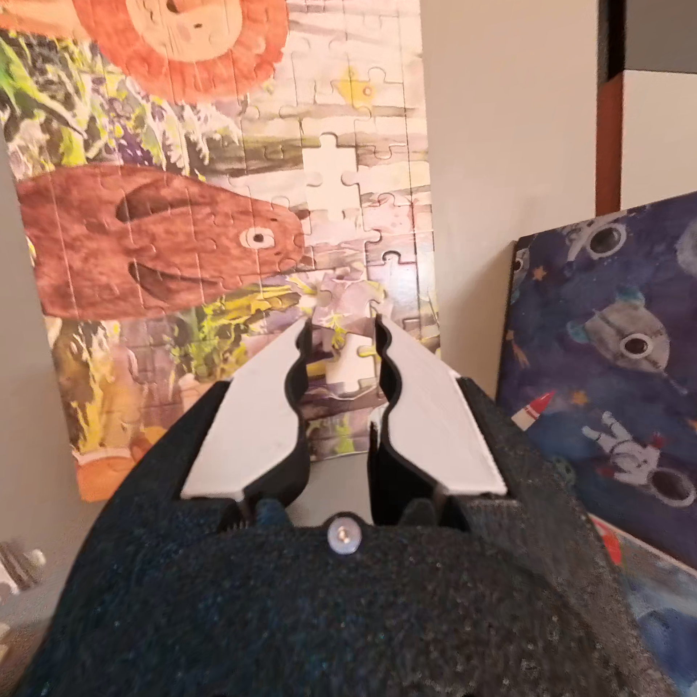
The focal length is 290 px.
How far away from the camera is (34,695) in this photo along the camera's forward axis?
0.04m

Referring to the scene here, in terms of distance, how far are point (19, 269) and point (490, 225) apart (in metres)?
0.26

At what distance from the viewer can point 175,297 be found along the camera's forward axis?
0.16 metres

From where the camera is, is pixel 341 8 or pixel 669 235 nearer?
pixel 669 235

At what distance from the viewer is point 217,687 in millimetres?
37

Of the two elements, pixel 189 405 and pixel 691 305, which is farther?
pixel 189 405

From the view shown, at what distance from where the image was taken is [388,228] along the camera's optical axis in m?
0.18

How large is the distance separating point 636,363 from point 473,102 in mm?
172

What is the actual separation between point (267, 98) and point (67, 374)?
0.597 ft

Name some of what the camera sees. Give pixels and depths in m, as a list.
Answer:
- puzzle [603, 358]: 0.145 m

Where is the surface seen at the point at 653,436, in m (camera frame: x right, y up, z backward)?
(0.132, -0.038, -0.127)

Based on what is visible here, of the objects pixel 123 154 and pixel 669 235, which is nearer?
pixel 669 235

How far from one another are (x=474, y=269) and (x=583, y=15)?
0.17m

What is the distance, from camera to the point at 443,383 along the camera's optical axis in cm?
9.1

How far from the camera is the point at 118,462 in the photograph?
16.3 cm

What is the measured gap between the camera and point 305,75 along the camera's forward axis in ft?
0.53

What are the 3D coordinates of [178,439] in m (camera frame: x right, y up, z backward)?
(-0.043, -0.023, -0.074)

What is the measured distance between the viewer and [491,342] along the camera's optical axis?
0.20m
